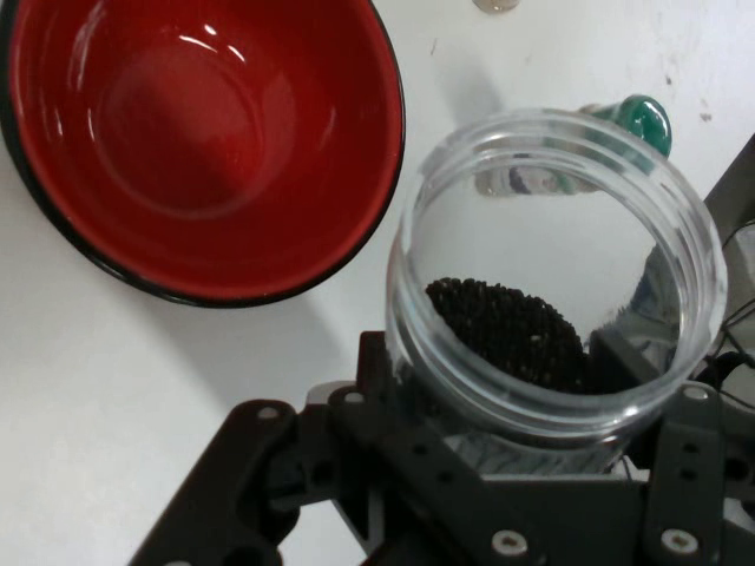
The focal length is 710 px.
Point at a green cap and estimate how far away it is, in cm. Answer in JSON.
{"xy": [642, 119], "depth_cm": 32.6}
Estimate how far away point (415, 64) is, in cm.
38.7
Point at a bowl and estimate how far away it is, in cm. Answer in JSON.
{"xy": [201, 131], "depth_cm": 31.7}
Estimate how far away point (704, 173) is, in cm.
52.2
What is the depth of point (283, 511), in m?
0.134
